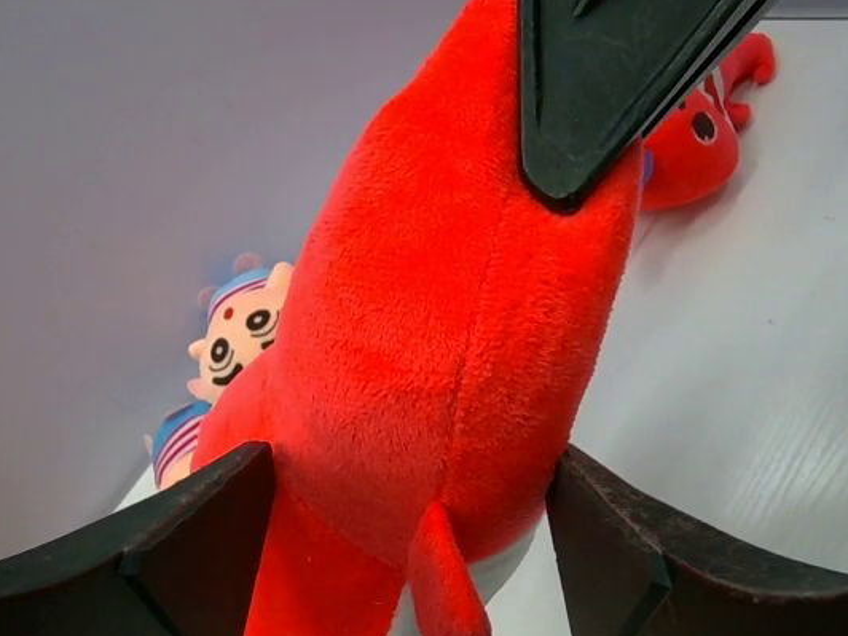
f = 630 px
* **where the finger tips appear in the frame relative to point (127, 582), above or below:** Above.
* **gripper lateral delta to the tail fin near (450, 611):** Right 0.9cm.
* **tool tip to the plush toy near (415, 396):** 3.4cm.
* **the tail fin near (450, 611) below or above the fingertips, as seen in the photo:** Below.
